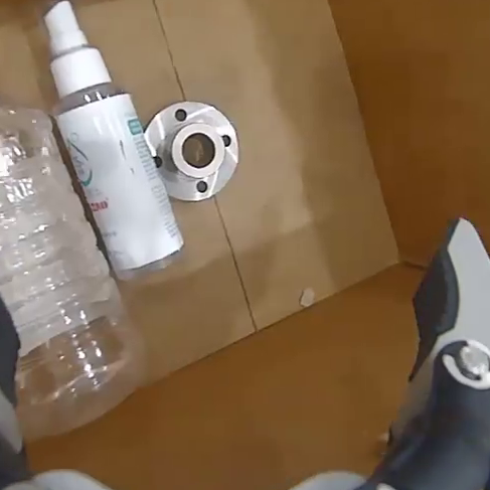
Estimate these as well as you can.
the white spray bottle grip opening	3.7 cm
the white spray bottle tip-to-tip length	13.5 cm
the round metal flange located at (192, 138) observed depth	26.6 cm
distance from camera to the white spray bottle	22.7 cm
